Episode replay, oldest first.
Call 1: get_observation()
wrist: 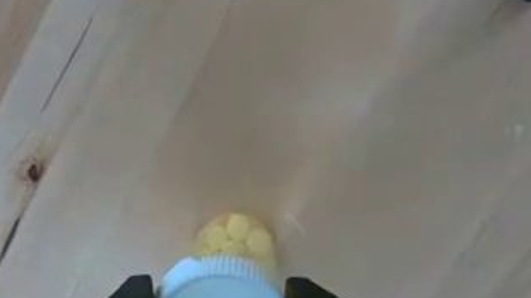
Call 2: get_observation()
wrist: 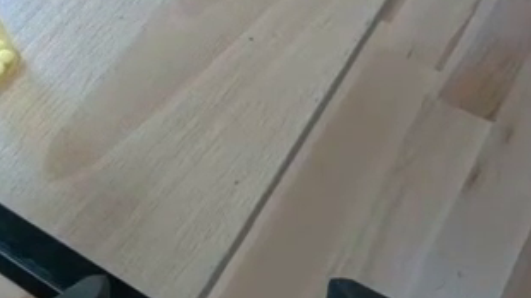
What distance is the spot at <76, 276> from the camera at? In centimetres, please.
14.3
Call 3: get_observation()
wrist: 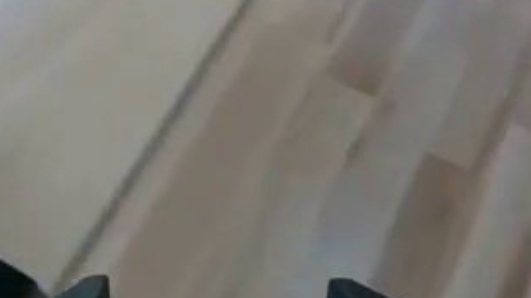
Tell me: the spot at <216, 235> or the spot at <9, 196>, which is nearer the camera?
spot at <9, 196>
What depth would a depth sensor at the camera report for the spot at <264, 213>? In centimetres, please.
34.6
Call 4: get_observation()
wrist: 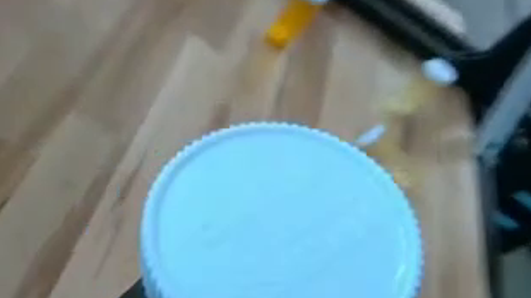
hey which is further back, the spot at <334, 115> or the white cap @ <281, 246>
spot at <334, 115>
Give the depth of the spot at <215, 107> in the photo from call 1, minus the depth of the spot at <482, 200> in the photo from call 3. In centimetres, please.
-21.8
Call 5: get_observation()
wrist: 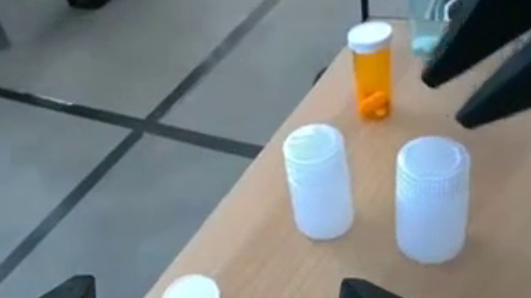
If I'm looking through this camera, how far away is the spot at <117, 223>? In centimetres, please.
186.0
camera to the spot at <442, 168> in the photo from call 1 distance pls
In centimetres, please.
16.7
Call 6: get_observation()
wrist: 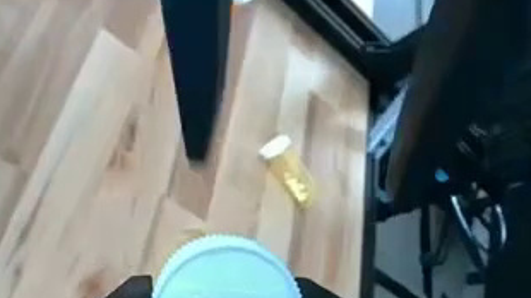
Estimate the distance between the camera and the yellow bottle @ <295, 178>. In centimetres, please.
51.1
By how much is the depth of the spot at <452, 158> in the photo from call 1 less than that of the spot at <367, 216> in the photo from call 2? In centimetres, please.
18.6
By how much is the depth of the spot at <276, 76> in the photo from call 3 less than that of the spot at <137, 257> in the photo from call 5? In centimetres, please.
132.6
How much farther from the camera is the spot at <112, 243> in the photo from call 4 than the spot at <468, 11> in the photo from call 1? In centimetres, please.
14.5
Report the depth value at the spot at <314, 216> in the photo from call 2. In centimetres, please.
35.2
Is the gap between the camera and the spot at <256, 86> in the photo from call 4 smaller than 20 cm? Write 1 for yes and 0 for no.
0
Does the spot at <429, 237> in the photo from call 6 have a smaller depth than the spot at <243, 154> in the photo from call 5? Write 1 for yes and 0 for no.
0
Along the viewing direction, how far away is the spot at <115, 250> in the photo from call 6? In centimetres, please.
34.4
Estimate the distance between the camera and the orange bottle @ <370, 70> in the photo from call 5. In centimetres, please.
38.5
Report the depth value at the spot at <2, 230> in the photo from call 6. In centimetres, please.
29.3
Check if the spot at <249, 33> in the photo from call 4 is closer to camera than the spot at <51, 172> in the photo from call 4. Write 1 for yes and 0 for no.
0
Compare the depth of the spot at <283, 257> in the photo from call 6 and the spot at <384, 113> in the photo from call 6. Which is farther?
spot at <384, 113> in the photo from call 6
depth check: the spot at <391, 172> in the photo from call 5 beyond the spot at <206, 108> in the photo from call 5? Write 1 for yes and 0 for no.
0
